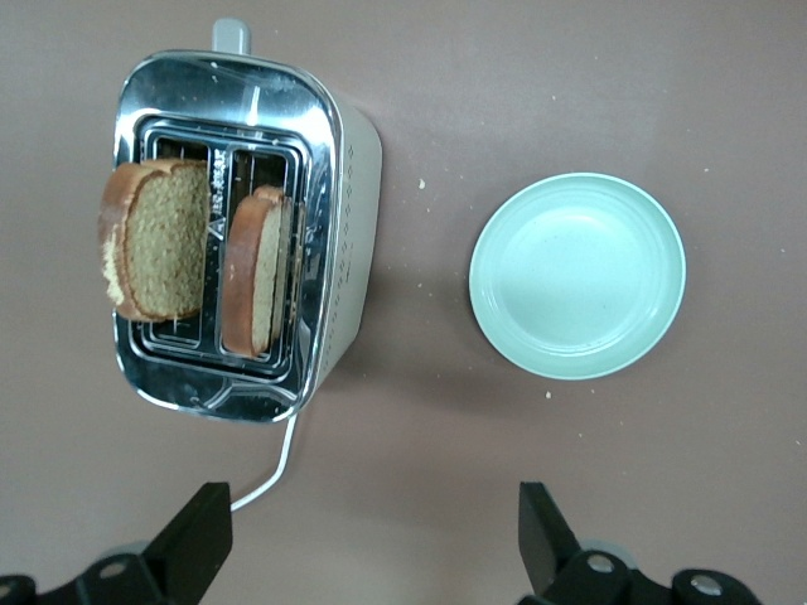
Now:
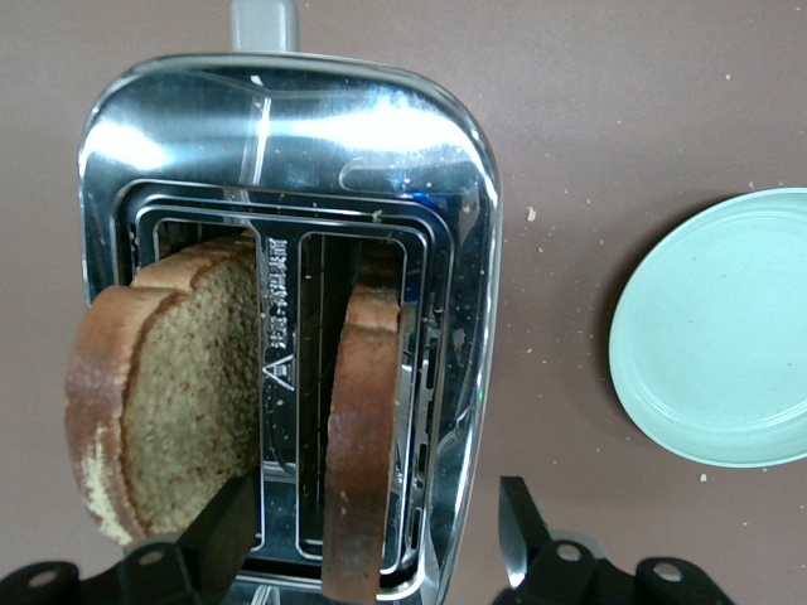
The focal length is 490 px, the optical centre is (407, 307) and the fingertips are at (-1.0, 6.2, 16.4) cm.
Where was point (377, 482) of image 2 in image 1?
[250, 264]
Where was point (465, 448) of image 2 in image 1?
[322, 286]
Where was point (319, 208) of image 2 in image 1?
[244, 136]
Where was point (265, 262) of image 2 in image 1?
[212, 162]
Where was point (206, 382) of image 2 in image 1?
[174, 231]
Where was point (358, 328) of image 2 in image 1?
[256, 197]
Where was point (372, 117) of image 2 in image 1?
[271, 88]
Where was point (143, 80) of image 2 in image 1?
[156, 61]
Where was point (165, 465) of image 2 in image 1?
[146, 264]
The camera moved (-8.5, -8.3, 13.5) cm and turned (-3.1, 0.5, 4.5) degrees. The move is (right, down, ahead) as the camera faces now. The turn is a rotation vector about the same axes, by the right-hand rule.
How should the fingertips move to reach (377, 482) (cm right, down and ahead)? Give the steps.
In image 1: (250, 264)
Lens distortion: small
Corrected for the turn = (250, 264) rotated by (3.1, -0.5, -4.5) degrees = (240, 250)
Disparity in y = 250 - 482 = -232 px
Pixels from centre = 250 - 307 = -57 px
Depth = (focal length · move down - pixels from centre · move ahead) / disparity = (490 · (-8.3) - (-57) · 13.5) / (-232) = (-4067 - (-769.5)) / (-232) = -3297.5 / (-232) = 14.2 cm
Right of the camera = (x - centre x) · depth / focal length = (377 - 407) · 14.2 / 490 = -0.9 cm
Down from the camera = (y - centre y) · depth / focal length = (482 - 307) · 14.2 / 490 = 5.1 cm
From the fingertips = (right, down, depth) - fingertips = (-0.9, 5.1, 14.2) - (-1.0, 6.2, 16.4) = (0.1, -1.1, -2.2) cm
Between the fingers? maybe
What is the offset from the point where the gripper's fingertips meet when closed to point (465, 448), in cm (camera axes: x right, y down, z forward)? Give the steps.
In image 1: (322, 286)
Lens distortion: small
Corrected for the turn = (322, 286) rotated by (3.1, -0.5, -4.5) degrees = (315, 266)
Disparity in y = 266 - 448 = -182 px
Pixels from centre = 266 - 307 = -41 px
Depth = (focal length · move down - pixels from centre · move ahead) / disparity = (490 · (-8.3) - (-41) · 13.5) / (-182) = (-4067 - (-553.5)) / (-182) = -3513.5 / (-182) = 19.3 cm
Right of the camera = (x - centre x) · depth / focal length = (465 - 407) · 19.3 / 490 = 2.3 cm
Down from the camera = (y - centre y) · depth / focal length = (448 - 307) · 19.3 / 490 = 5.6 cm
From the fingertips = (right, down, depth) - fingertips = (2.3, 5.6, 19.3) - (-1.0, 6.2, 16.4) = (3.3, -0.6, 2.9) cm
Between the fingers? no
